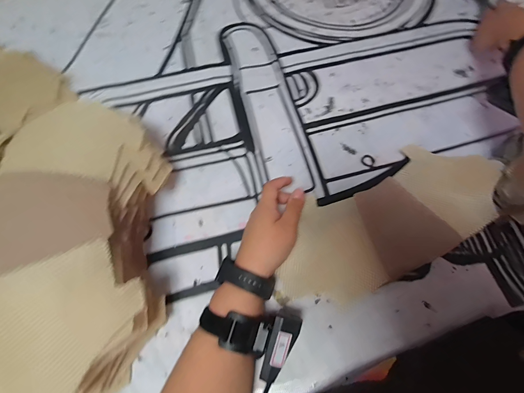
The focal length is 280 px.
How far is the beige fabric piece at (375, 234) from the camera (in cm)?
37.9
